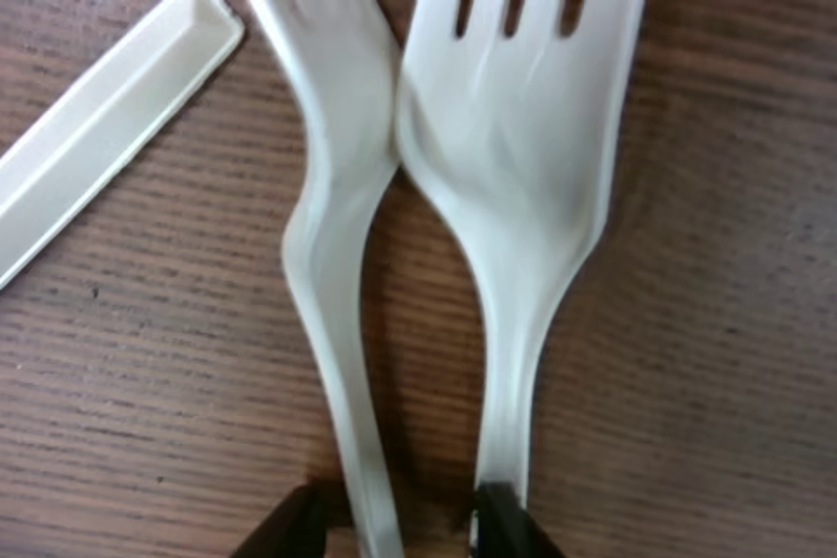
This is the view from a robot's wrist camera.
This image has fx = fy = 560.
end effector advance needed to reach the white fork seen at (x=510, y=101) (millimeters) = 5
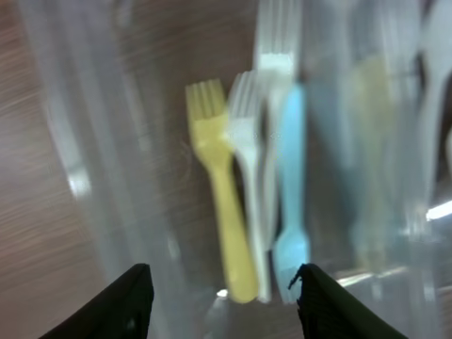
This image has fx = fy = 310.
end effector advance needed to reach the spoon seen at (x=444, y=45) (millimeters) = 162
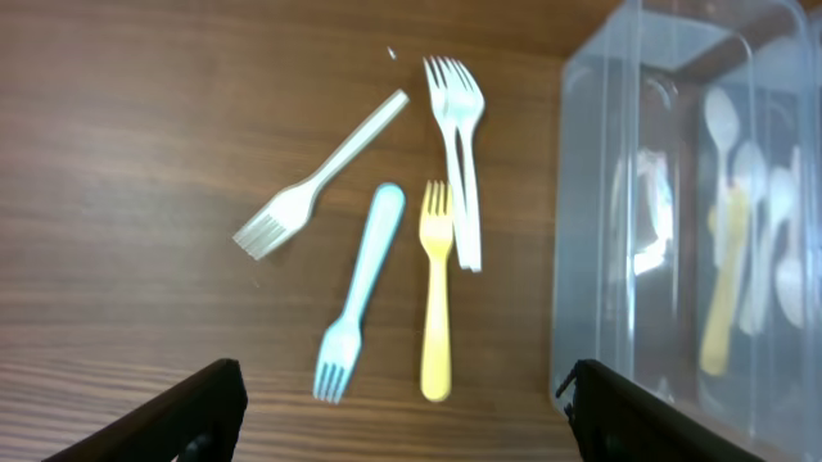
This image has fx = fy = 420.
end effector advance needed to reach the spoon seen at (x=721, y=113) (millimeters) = 315
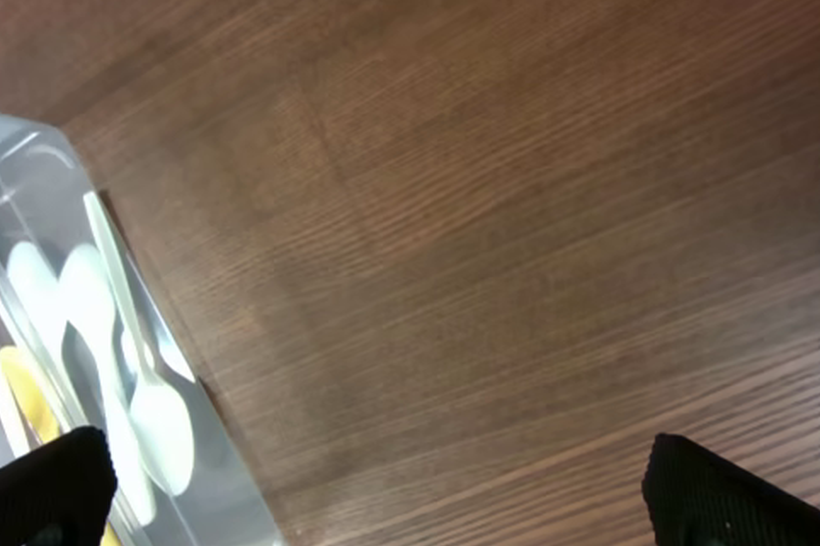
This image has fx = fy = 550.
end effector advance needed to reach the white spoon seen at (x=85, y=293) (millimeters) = 196
